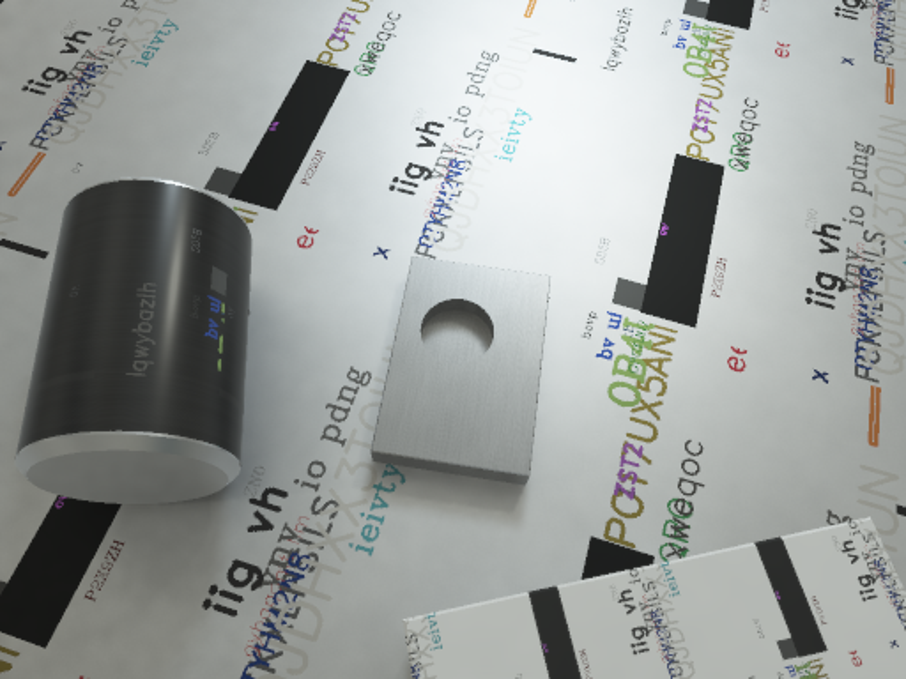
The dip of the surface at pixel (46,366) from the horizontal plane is 36 degrees.
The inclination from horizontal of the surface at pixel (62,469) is 90 degrees.
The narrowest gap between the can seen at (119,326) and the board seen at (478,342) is 0.050 m.
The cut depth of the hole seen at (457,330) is 0.010 m.
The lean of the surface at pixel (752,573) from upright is 90 degrees.
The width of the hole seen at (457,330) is 0.032 m.
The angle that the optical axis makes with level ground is 63 degrees.
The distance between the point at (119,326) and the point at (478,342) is 0.148 m.
